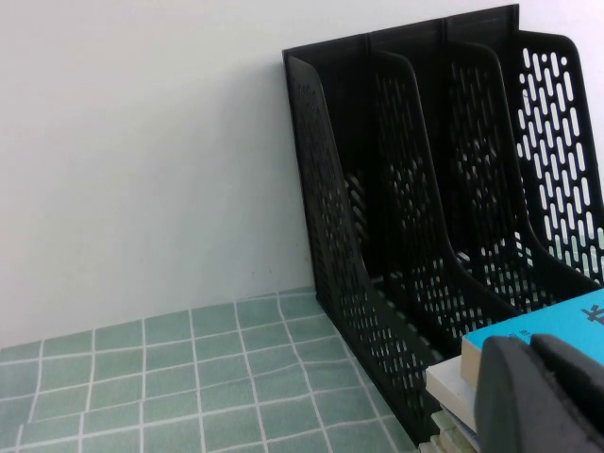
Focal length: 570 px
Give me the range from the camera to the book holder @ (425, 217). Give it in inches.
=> 21
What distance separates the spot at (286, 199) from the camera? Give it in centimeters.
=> 61
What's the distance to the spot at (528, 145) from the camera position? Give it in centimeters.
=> 60
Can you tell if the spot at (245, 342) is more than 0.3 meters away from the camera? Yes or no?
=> yes
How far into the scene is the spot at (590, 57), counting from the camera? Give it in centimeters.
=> 62
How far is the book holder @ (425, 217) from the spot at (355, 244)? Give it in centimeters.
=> 9
